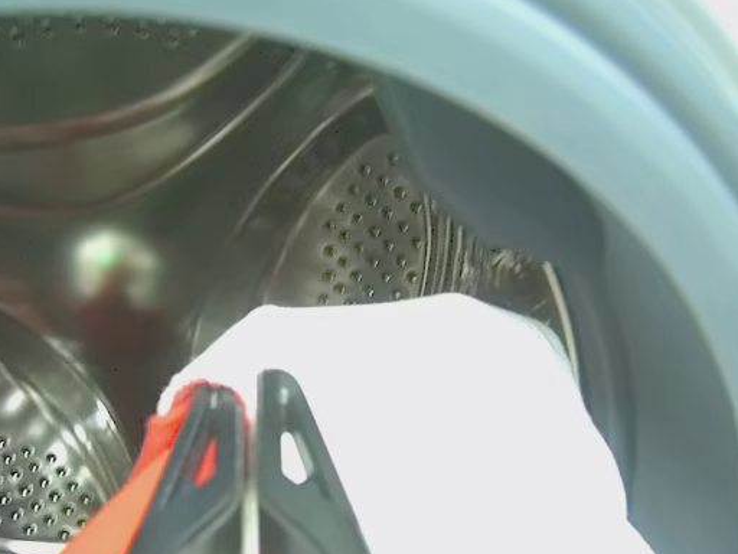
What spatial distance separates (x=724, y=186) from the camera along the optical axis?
114 millimetres

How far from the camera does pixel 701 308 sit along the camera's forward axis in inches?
4.83

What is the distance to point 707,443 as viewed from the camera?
0.478ft

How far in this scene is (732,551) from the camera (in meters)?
0.153

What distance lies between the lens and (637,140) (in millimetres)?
110

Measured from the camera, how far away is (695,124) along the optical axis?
0.112 meters

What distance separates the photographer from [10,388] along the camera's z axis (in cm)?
43.4
